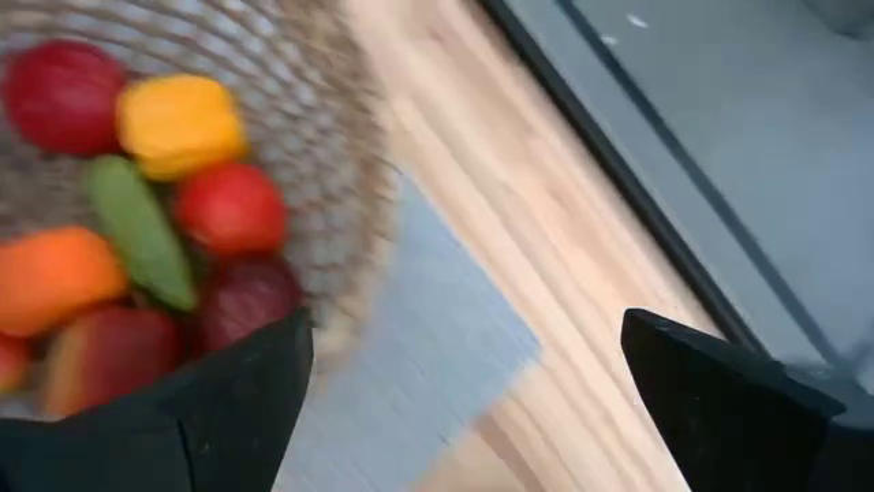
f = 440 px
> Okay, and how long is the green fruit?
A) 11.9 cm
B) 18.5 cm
A
